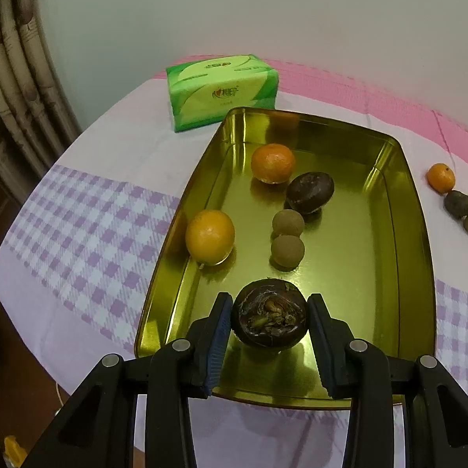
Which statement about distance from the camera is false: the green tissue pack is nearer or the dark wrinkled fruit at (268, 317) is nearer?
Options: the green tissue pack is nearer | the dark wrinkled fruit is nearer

the green tissue pack is nearer

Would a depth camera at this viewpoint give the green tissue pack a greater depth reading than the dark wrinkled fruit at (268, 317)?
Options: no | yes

yes

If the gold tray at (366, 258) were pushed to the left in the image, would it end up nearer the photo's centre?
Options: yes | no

yes

